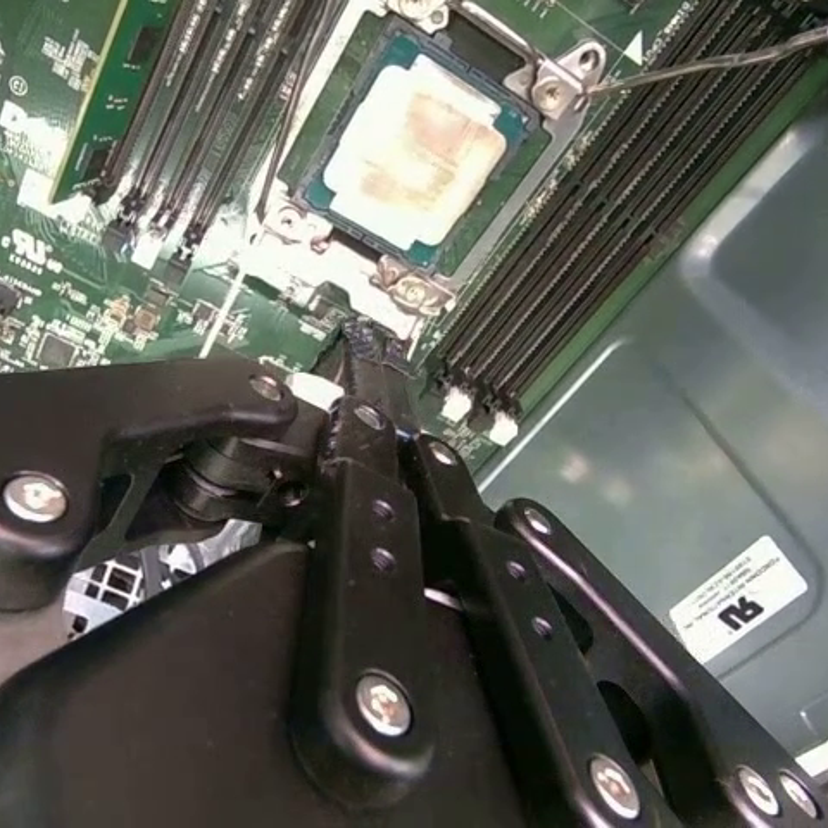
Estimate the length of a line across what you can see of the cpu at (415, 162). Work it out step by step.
Real size ≈ 5.7 cm
Edge pixels: (366, 243), (474, 69)
Size in pixels = sqrt((474 - 366)^2 + (243 - 69)^2) = 205 px
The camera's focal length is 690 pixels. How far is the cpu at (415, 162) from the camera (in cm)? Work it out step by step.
Distance from the camera = focal length * real size / size in pixels = 690 * 5.7 / 205 = 19.2 cm
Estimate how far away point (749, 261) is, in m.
0.196
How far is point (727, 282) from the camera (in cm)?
20.0
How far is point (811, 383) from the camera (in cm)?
15.9
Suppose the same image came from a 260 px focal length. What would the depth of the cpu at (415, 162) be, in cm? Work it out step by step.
Distance from the camera = focal length * real size / size in pixels = 260 * 5.7 / 205 = 7.2 cm
